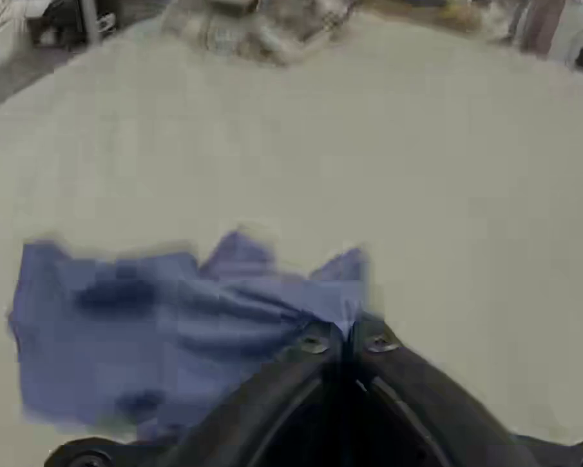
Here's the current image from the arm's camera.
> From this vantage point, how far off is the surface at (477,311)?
27.9 centimetres
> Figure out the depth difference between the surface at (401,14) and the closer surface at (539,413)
103.8 centimetres
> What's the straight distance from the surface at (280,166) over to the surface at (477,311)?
24.4 centimetres
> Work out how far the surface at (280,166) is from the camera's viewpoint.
39.0 centimetres
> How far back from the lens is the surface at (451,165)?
39.6 centimetres
